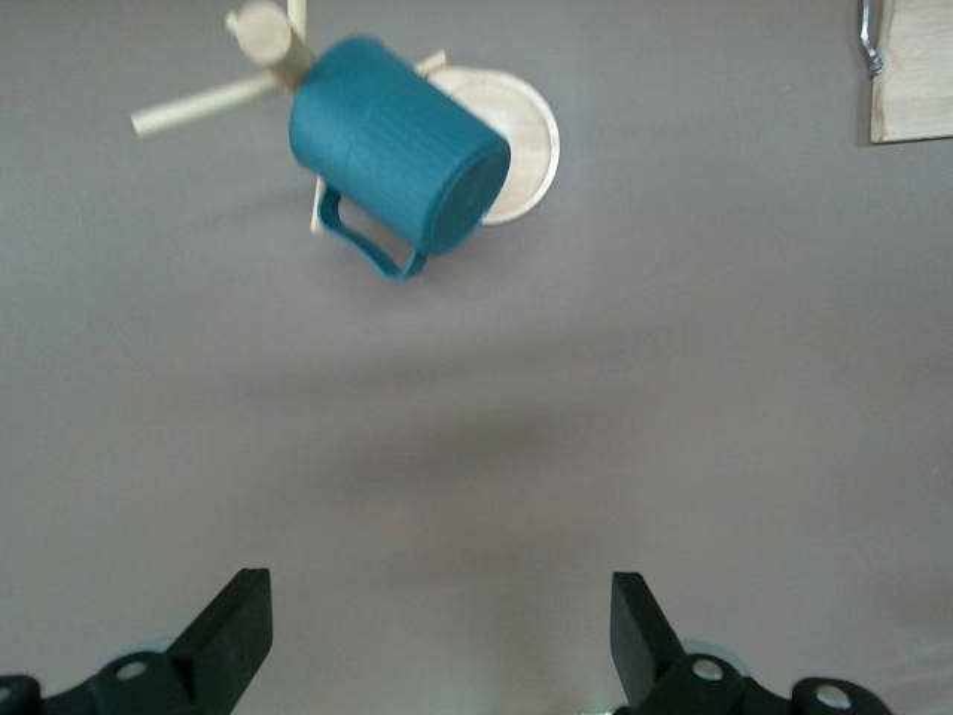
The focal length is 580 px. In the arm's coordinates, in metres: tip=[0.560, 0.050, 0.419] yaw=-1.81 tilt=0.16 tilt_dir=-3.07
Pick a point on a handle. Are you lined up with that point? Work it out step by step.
Handle: at (329, 209)
Spot straight below the gripper: (449, 323)
Offset right in the picture: about -0.081 m
Offset up in the picture: about 0.110 m
Picture right, in the arm's axes = (cos(yaw), sin(yaw)) = (cos(-1.81), sin(-1.81)) = (-0.237, -0.972)
Picture up, in the arm's axes = (-sin(yaw), cos(yaw)) = (0.972, -0.237)
Move = offset right * picture right + offset up * picture up = -0.081 * (-0.237, -0.972) + 0.110 * (0.972, -0.237) = (0.126, 0.053) m
New position = tip + move = (0.560, 0.050) + (0.126, 0.053) = (0.686, 0.103) m
Length of the move = sqrt(0.126^2 + 0.053^2) = 0.137 m
Lined up (within 0.02 m)? 0.137 >= 0.02, so no
